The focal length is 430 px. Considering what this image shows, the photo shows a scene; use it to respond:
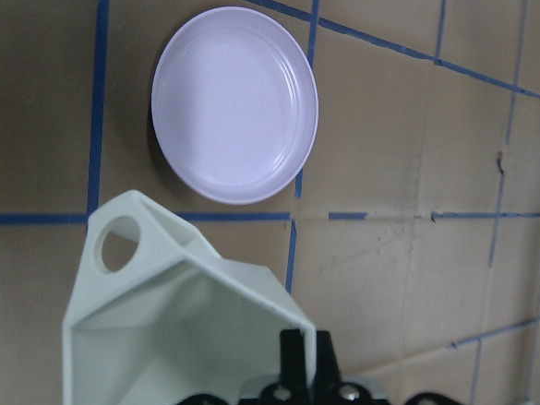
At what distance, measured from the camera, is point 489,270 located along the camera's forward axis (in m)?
0.849

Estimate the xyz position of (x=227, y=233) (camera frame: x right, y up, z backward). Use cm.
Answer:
(-4.8, -3.6, -48.6)

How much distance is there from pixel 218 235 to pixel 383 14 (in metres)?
0.374

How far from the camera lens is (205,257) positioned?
17.4cm

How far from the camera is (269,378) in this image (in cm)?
12.9

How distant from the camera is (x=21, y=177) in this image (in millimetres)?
361

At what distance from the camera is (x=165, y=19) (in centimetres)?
40.7

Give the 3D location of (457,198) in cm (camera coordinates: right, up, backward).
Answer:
(32.8, 0.6, -74.3)

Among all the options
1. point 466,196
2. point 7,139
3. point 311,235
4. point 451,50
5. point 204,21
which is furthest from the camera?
point 466,196

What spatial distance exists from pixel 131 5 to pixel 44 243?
22.8cm

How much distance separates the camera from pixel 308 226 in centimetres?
55.4

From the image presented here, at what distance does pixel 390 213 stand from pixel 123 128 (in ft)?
1.350

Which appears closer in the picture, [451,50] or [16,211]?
[16,211]

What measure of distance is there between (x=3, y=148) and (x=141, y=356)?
25.4cm

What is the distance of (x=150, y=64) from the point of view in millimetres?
406

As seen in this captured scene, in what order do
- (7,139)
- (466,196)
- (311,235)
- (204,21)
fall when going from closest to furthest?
(7,139)
(204,21)
(311,235)
(466,196)

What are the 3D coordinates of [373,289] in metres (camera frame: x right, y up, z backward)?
(0.157, -0.132, -0.647)

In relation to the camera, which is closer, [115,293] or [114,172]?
[115,293]

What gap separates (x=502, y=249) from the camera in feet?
2.847

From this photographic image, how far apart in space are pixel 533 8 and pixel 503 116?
219mm

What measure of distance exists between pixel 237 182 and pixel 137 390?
1.024ft

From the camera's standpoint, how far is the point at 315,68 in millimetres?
522

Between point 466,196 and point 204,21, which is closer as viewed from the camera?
point 204,21
